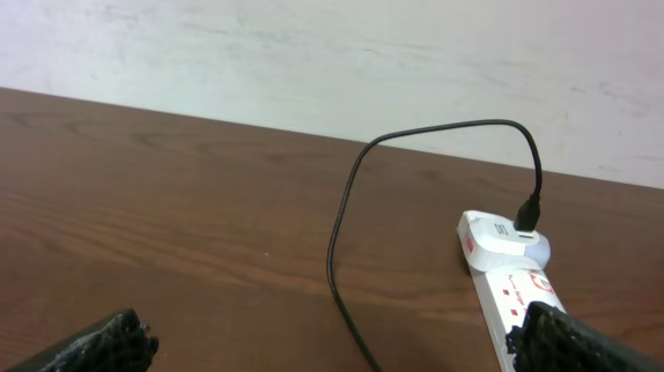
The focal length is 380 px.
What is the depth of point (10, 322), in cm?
27.3
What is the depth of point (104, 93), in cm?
63.3
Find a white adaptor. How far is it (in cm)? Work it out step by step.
Pixel: (506, 252)
Opposite edges: (482, 308), (551, 286)
Size in the image = √((551 - 482)² + (308 - 286)²) = 72 px
True size ≈ 6.3 cm
Depth = focal length × true size / size in the image = 380 × 6.3 / 72 = 33.2 cm
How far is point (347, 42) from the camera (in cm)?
54.1
